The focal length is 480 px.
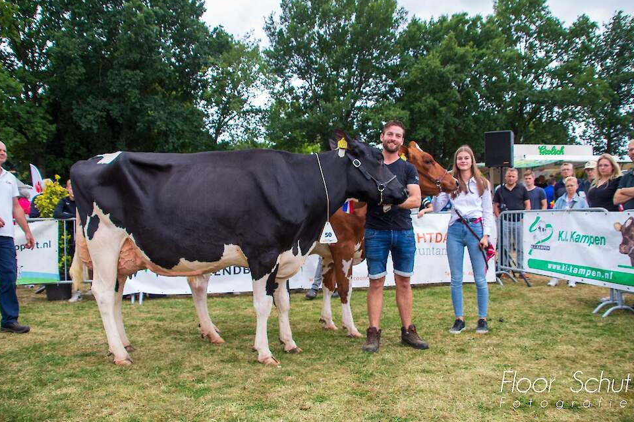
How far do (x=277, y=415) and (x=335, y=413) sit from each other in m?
0.42

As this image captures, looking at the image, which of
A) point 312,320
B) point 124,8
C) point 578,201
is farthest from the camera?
point 124,8

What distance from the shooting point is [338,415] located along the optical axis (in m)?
3.48

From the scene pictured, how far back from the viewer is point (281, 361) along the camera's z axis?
4.86 metres

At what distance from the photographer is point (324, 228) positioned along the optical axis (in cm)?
525

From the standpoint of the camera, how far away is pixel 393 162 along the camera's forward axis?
5288 millimetres

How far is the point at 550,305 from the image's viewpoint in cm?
760

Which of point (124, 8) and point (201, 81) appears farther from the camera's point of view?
point (201, 81)

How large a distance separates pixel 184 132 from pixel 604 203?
23.3 m

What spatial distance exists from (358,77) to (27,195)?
2352cm

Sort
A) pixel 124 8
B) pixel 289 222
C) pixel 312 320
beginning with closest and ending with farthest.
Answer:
pixel 289 222, pixel 312 320, pixel 124 8

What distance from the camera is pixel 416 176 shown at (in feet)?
17.3

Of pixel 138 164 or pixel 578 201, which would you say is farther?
pixel 578 201

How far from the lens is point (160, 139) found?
27.2 meters

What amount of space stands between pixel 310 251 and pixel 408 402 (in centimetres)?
202

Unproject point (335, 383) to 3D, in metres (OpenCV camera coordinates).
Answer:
(0.16, 1.50, 4.17)

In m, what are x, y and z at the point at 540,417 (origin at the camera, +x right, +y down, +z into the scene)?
(1.59, 1.46, 3.41)

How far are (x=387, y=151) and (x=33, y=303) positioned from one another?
7.28 metres

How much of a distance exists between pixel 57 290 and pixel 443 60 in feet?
90.9

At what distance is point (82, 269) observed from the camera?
274 inches

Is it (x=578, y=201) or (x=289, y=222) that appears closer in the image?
(x=289, y=222)

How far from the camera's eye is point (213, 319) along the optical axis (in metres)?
7.10

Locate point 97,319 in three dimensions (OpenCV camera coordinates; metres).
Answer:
(-3.26, 1.62, 7.16)
